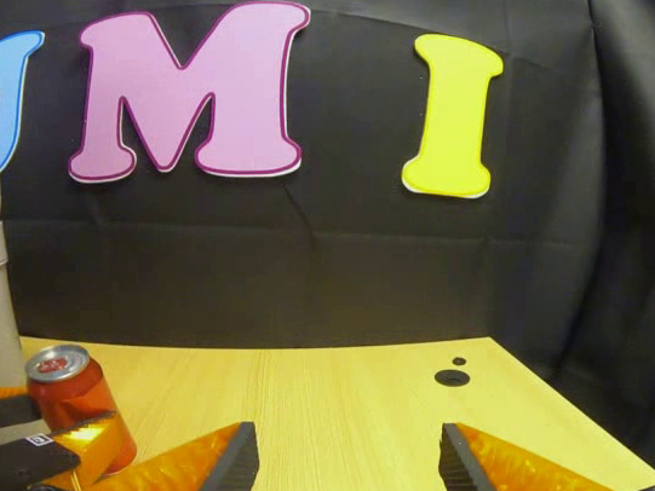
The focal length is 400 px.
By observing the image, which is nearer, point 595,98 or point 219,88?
point 219,88

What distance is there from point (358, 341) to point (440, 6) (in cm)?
73.2

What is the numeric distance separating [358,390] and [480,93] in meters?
0.60

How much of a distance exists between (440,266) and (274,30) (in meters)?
0.55

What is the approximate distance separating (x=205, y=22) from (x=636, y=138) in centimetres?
84.7

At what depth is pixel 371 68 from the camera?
555mm

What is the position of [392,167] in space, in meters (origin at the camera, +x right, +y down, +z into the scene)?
(0.106, -0.146, 0.615)

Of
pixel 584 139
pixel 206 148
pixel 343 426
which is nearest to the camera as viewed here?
pixel 343 426

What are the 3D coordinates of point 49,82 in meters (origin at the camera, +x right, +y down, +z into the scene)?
(-0.474, -0.328, 0.472)

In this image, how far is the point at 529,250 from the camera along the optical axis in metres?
0.72

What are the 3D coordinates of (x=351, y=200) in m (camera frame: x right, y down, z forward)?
(0.039, -0.084, 0.624)

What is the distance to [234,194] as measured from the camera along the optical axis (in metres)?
0.59

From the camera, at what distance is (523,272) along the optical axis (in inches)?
28.93

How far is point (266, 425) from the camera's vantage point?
45.0 cm

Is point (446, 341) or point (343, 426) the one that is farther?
point (446, 341)

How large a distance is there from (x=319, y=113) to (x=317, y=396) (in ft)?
1.61

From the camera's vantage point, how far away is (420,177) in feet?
2.06

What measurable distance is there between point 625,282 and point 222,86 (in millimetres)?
892

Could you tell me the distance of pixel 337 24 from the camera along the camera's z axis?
0.52 metres

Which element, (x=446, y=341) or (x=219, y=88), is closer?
(x=219, y=88)

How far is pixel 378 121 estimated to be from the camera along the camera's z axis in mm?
586

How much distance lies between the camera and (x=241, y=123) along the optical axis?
55.2 centimetres

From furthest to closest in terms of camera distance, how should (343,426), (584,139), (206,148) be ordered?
(584,139), (206,148), (343,426)
